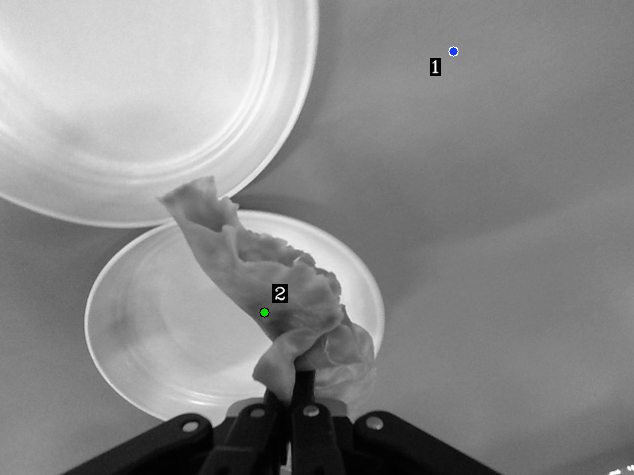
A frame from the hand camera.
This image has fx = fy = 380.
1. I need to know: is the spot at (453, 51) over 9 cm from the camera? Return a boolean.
True
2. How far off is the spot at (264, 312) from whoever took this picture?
The camera is 13.7 cm from the spot at (264, 312).
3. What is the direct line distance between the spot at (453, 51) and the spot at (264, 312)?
I'd say 17.2 cm.
